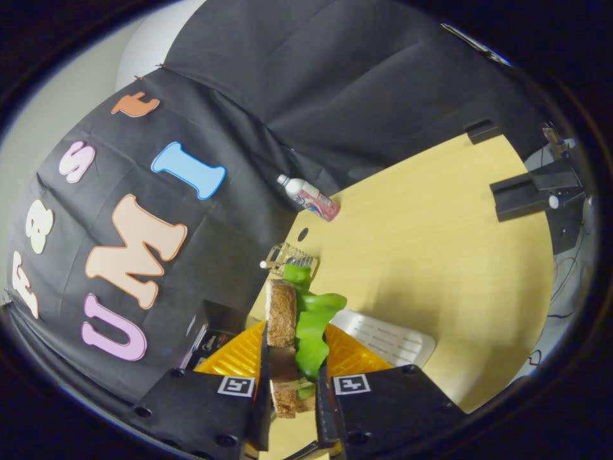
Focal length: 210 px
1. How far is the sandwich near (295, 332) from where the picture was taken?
0.101 meters
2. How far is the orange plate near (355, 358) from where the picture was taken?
0.082 meters
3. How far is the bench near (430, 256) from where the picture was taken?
0.271 meters
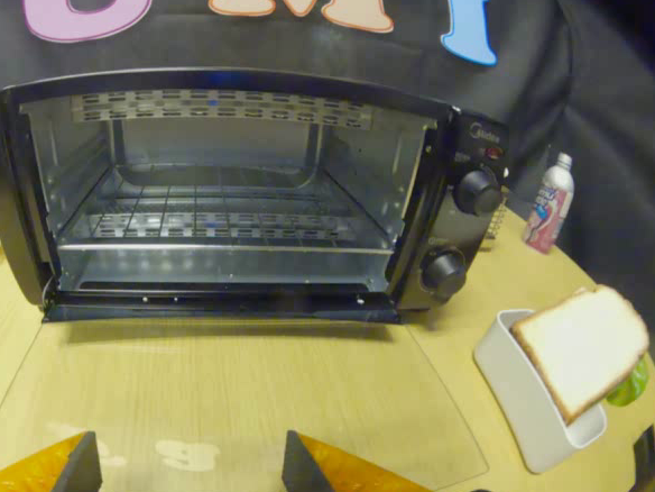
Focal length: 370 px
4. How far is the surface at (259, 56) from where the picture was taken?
0.572 meters
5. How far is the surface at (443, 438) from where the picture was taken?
0.205 meters
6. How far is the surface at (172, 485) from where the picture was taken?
0.131 meters
